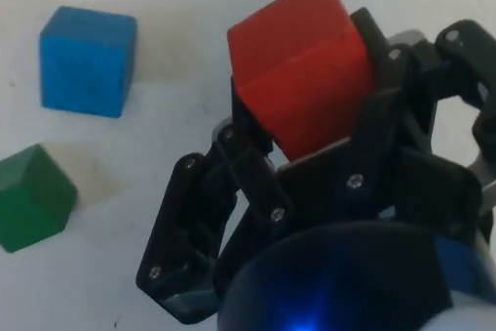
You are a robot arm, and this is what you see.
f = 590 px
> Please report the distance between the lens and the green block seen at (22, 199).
403 mm
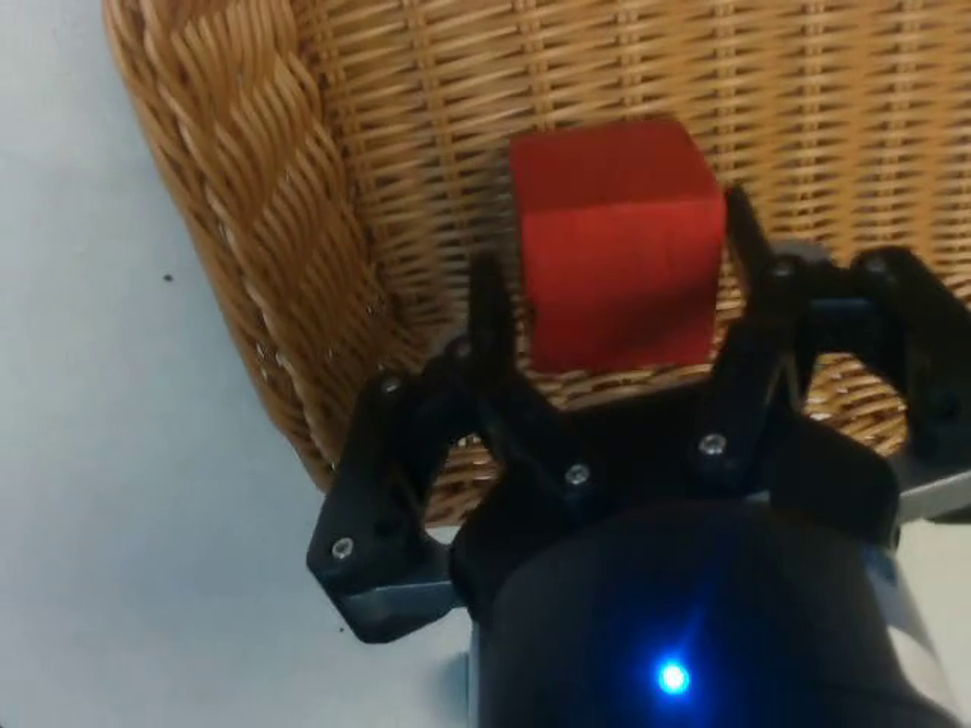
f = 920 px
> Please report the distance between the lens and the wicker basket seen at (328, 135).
261 mm
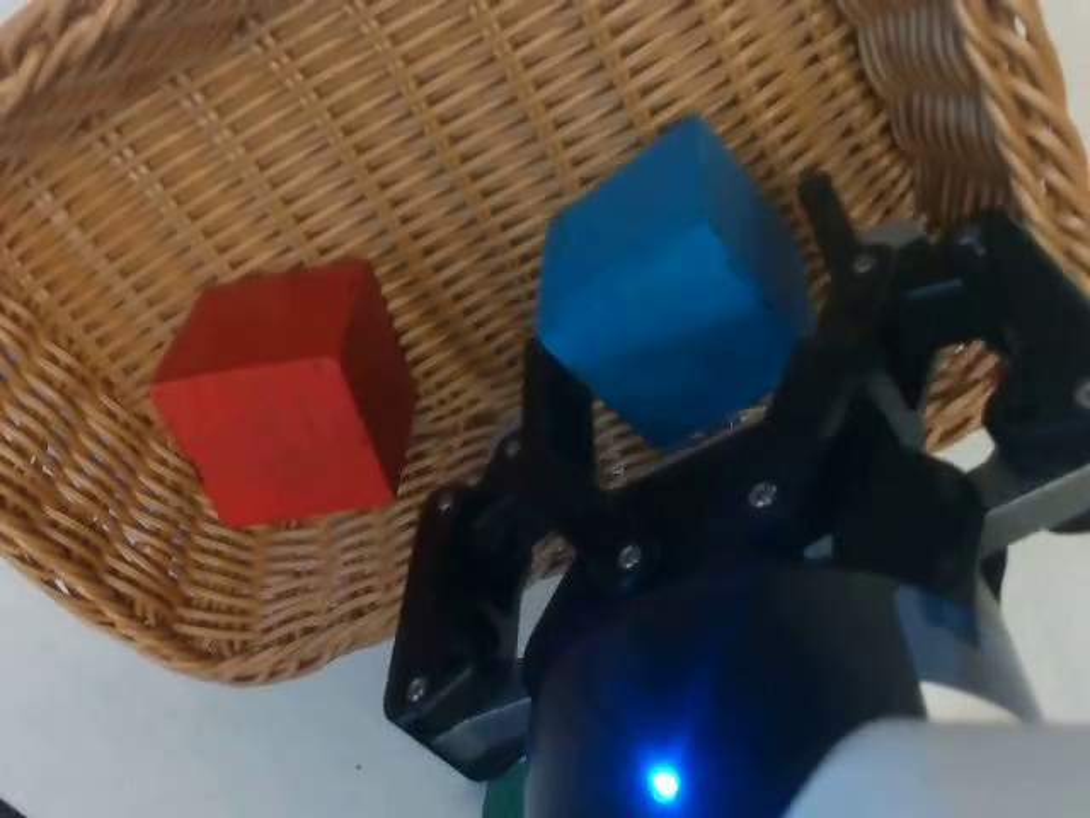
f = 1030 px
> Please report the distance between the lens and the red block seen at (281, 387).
257 mm
